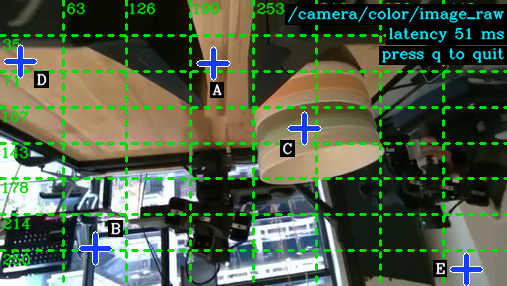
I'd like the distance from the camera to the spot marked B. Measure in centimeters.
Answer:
Depth: 351.6 cm.
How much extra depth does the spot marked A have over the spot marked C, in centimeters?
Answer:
The gap is 12.8 cm.
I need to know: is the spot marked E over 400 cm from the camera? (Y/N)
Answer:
N.
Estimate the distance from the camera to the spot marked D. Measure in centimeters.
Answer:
Roughly 33.8 cm from the viewpoint.
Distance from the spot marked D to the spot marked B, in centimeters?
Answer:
Around 398.3 cm.
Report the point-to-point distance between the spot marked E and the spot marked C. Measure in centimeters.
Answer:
316.6 cm
